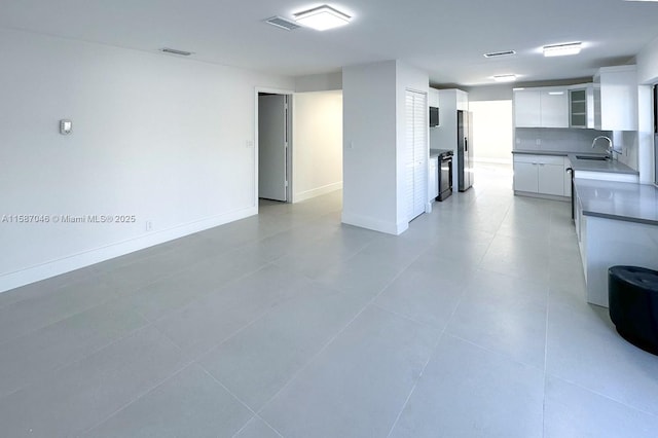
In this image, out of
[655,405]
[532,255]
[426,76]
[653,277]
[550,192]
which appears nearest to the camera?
[655,405]

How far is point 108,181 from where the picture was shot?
4332mm

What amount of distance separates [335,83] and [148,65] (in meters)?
3.00

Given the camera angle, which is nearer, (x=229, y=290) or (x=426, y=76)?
(x=229, y=290)

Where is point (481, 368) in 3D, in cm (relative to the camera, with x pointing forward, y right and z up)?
(229, 97, -95)

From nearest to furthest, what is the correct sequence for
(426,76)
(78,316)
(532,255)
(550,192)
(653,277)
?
1. (653,277)
2. (78,316)
3. (532,255)
4. (426,76)
5. (550,192)

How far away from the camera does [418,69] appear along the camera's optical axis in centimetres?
584

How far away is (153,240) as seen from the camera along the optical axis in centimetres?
491

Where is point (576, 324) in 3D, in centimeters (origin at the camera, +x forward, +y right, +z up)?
(280, 193, -82)

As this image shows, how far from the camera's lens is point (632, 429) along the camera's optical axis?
180 cm

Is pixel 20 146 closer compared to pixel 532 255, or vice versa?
pixel 20 146

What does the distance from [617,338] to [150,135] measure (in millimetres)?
5301

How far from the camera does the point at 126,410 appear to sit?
77.5 inches

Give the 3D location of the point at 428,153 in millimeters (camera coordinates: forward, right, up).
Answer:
(6555, 1808, 1189)

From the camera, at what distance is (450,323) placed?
2.84m

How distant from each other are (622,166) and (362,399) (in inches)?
207

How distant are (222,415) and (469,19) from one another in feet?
11.8

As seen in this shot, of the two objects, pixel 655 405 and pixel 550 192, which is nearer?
pixel 655 405

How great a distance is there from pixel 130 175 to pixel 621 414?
5.11 m

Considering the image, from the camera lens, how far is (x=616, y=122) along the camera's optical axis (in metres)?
4.54

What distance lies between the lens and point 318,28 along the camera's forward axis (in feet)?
11.0

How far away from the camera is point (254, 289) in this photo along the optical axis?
11.5 feet

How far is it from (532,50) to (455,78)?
2598 mm
